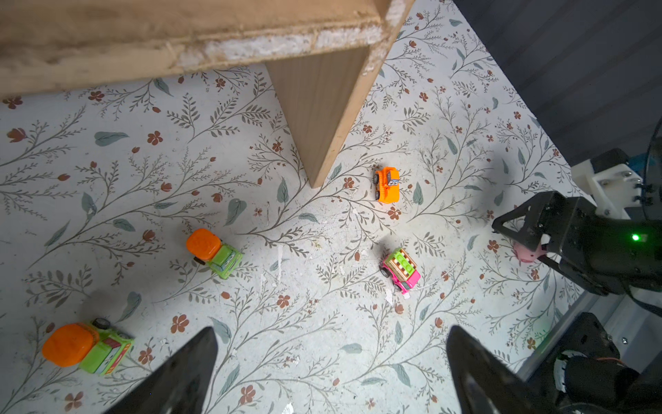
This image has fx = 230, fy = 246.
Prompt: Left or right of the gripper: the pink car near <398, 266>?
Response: Right.

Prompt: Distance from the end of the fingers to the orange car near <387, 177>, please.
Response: 9.6 in.

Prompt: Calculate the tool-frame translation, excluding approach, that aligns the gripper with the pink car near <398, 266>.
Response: Right 3.2 in; down 3.6 in.

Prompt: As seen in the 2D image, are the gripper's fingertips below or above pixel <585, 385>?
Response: Above.

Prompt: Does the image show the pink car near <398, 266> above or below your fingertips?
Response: Above.

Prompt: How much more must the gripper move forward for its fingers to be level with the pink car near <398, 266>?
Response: 6.0 in.

